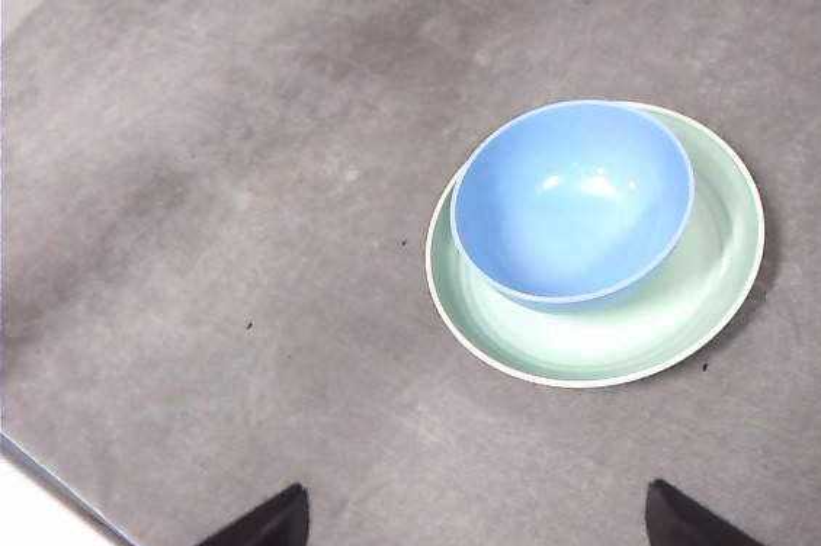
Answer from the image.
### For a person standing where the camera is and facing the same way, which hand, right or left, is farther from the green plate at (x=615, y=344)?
left

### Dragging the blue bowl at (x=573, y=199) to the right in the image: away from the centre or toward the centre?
away from the centre

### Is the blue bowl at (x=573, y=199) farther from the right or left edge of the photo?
left

